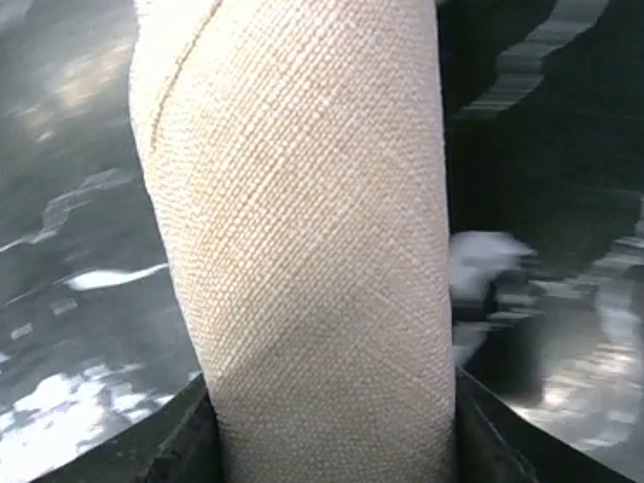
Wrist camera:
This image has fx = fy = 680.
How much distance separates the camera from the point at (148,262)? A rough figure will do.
Around 15 cm.
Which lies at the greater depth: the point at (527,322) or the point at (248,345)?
The point at (527,322).
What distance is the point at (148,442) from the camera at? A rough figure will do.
Around 10 cm.
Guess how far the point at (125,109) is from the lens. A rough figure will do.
Around 15 cm.
